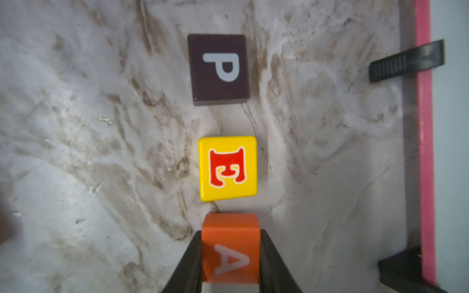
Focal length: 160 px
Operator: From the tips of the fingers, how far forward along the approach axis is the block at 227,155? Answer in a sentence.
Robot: In the gripper's forward direction, the gap from the tips to the block at 227,155 measures 0.7 cm.
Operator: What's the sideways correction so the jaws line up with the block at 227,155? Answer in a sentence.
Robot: The lateral offset of the block at 227,155 from the gripper fingertips is 0.3 cm left.
